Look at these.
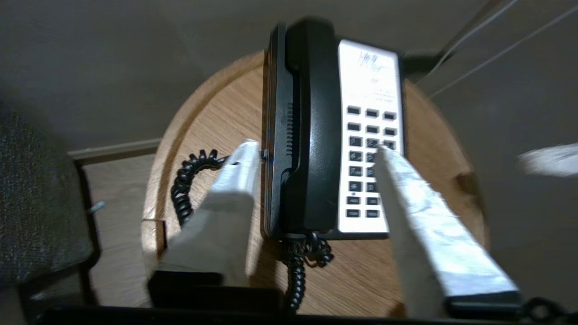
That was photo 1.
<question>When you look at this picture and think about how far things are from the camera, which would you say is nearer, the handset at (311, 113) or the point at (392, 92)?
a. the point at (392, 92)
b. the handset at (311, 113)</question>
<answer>b</answer>
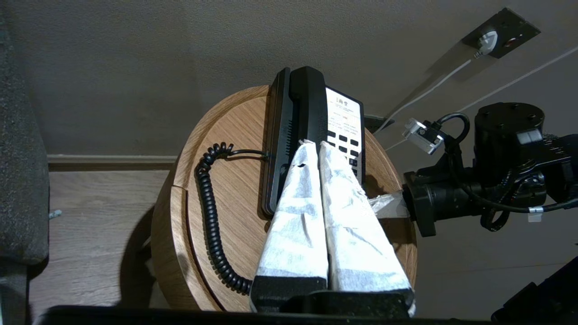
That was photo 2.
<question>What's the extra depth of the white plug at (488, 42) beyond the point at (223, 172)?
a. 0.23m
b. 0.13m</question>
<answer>a</answer>
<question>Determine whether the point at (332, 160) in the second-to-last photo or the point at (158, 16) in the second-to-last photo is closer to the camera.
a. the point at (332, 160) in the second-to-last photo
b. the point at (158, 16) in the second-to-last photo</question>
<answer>a</answer>
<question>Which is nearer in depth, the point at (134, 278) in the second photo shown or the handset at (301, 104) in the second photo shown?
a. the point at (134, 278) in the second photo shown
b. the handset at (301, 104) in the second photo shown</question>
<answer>b</answer>
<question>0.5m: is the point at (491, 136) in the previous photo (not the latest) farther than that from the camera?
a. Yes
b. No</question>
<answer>a</answer>
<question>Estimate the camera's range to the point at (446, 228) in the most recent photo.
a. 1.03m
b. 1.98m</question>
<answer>a</answer>
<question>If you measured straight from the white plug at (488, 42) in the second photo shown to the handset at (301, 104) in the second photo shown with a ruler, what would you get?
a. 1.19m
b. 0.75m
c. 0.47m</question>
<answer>c</answer>
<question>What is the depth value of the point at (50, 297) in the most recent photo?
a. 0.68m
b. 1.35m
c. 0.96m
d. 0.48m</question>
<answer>a</answer>
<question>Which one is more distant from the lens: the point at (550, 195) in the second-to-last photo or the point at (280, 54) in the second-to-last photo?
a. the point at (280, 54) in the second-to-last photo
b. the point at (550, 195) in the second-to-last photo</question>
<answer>b</answer>
